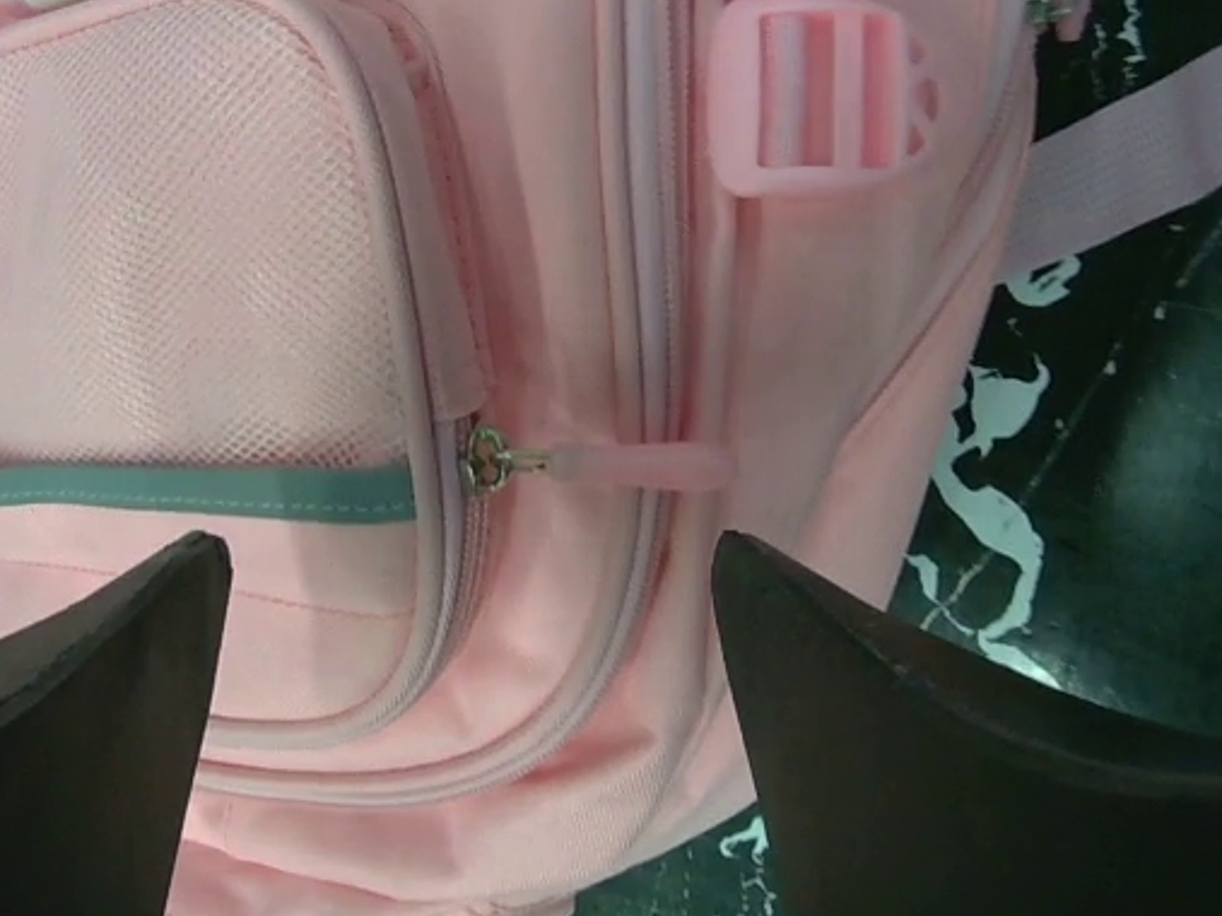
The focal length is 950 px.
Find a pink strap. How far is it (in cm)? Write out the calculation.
Location: (1160, 148)
Endpoints: (1099, 111), (1155, 217)
Size in pixels = √((1155 − 1099)² + (217 − 111)²) = 120 px
Actual size ≈ 2.5 cm
Depth = focal length × actual size ÷ size in pixels = 950 × 2.5 ÷ 120 = 19.8 cm
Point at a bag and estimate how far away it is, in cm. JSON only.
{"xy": [507, 230], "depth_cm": 16.5}
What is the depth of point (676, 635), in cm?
17.5
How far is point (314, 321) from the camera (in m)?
0.157
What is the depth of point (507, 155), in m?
0.162
